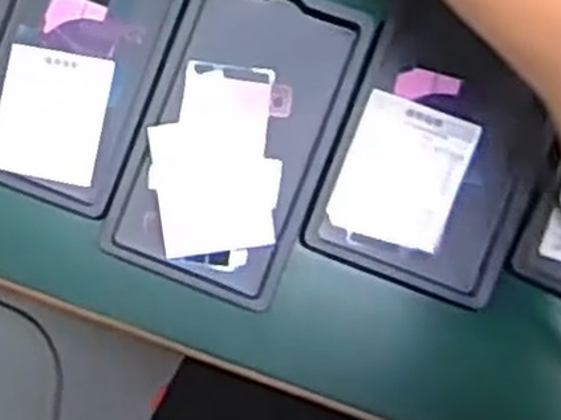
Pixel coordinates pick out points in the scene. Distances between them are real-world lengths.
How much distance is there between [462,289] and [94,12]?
0.762 feet

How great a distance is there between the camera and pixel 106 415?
104.6cm

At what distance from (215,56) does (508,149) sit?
5.89 inches

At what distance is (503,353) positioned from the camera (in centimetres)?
54.3

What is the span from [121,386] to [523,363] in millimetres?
575

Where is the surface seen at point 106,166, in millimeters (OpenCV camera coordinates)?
(-89, -22, 483)

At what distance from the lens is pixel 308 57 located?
1.636 ft

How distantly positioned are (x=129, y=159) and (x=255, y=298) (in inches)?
3.72

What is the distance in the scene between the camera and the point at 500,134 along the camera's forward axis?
0.498 meters

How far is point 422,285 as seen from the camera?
50.4cm

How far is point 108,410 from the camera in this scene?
3.415 feet

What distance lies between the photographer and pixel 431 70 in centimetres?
50.4

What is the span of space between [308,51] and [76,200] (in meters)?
0.142

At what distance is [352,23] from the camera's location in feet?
1.611

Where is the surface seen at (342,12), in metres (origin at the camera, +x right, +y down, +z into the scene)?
(0.030, -0.100, 0.491)

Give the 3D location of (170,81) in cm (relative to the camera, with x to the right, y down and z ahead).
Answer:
(-5.7, -6.7, 49.0)

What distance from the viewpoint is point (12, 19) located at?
1.578 feet

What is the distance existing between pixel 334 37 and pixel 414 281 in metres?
0.130
